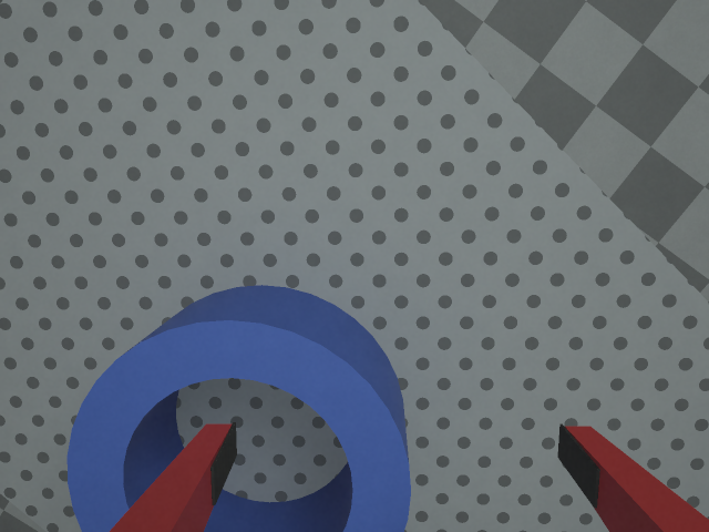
1. Please give the three-axis offset from the jaws to the spot at pixel column 194, row 207.
7.2 cm left / 5.0 cm up / 8.9 cm forward.
2. Please give the three-axis offset from the jaws to the roll of tape at pixel column 265, row 350.
3.8 cm left / 0.9 cm up / 4.1 cm forward.
3. Please give the three-axis offset from the jaws to the spot at pixel column 438, row 500.
2.4 cm right / 7.1 cm down / 8.9 cm forward.
4. What is the lateral distance, with direction, from the gripper tips to the spot at pixel column 123, row 412?
8.5 cm left.
5. Determine the axial distance between the fingertips and the spot at pixel column 123, row 412.
4.3 cm.
